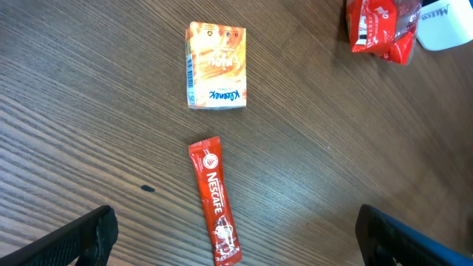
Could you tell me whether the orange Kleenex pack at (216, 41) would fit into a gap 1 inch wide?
Nope.

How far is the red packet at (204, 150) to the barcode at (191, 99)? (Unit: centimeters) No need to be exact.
Roughly 5 centimeters.

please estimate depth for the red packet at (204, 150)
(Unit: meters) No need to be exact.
Roughly 0.24 meters.

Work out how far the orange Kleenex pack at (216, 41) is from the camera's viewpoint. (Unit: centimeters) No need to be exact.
Roughly 21 centimeters.

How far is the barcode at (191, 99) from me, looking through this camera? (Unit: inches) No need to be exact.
Roughly 9 inches.

